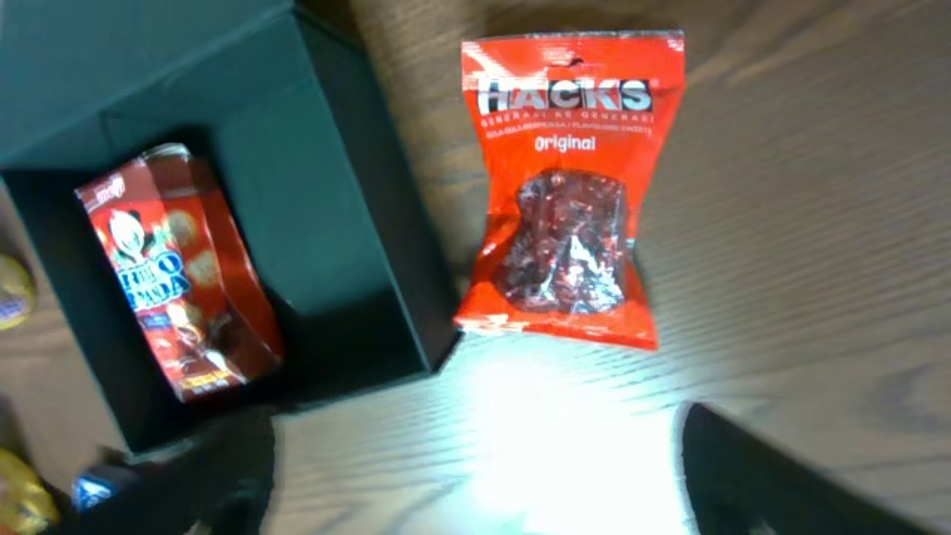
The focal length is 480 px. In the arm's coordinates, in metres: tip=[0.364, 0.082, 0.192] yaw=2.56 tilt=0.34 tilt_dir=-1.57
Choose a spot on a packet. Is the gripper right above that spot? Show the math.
Packet: pixel (572, 94)
Spot straight below the gripper: (531, 286)
Error right in the image ≈ 0.018 m
Error up in the image ≈ 0.098 m
Image right, in the arm's axes = (cos(yaw), sin(yaw)) = (cos(2.56), sin(2.56)) = (-0.836, 0.549)
Image up, in the arm's axes = (-sin(yaw), cos(yaw)) = (-0.549, -0.836)
Move = error right * image right + error up * image up = 0.018 * (-0.836, 0.549) + 0.098 * (-0.549, -0.836) = (-0.069, -0.072) m
Target = tip + move = (0.364, 0.082) + (-0.069, -0.072) = (0.295, 0.010) m
Length of the move = sqrt((-0.069)^2 + (-0.072)^2) = 0.100 m
Lined up (within 0.02 m)? 0.100 >= 0.02, so no
